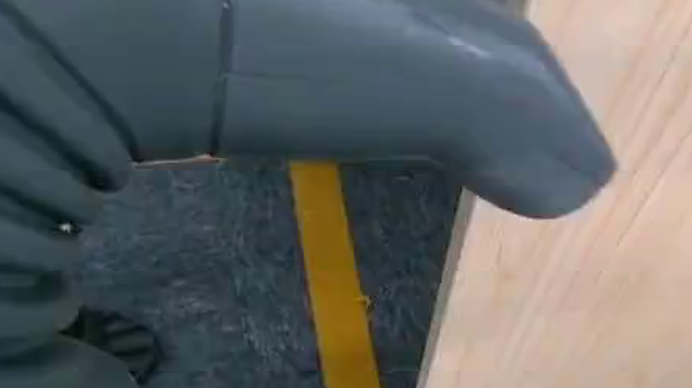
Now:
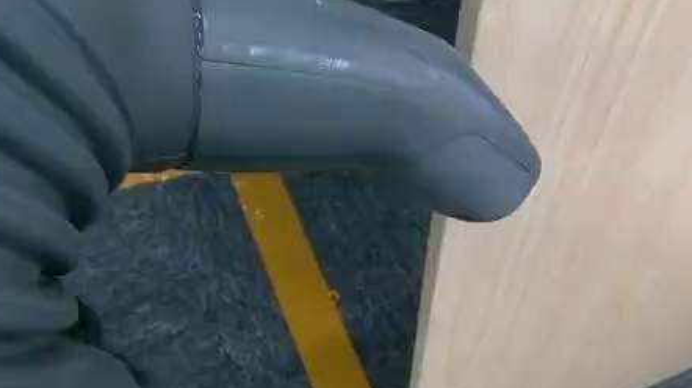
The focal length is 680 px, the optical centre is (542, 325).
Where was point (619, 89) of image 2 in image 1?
[658, 187]
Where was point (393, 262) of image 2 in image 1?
[431, 276]
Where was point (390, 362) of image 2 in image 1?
[407, 378]
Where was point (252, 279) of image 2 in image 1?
[289, 271]
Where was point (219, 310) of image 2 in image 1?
[251, 297]
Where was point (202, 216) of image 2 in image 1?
[254, 200]
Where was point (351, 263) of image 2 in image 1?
[389, 271]
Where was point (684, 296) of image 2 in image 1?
out of view
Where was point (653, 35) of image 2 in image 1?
out of view
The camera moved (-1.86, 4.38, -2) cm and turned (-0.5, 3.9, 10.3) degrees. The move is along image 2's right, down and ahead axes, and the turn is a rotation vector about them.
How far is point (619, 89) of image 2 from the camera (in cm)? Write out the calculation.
Match in image 1: (658, 187)
Lens distortion: small
With the camera's turn undone = (658, 187) rotated by (0.5, -3.9, -10.3) degrees = (584, 168)
Disparity in y = 168 - 89 = 79 px
Pixels from centre = 168 - 325 = -157 px
Depth = (focal length * move down - pixels from centre * move ahead) / disparity = (680 * 4.38 - (-157) * (-2)) / 79 = (2978.4 - 314) / 79 = 2664.4 / 79 = 33.7 cm
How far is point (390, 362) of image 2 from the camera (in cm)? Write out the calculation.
Match in image 1: (407, 378)
Lens distortion: small
With the camera's turn undone = (407, 378) rotated by (0.5, -3.9, -10.3) degrees = (370, 401)
Disparity in y = 401 - 362 = 39 px
Pixels from centre = 401 - 325 = 76 px
Depth = (focal length * move down - pixels from centre * move ahead) / disparity = (680 * 4.38 - 76 * (-2)) / 39 = (2978.4 - (-152)) / 39 = 3130.4 / 39 = 80.3 cm
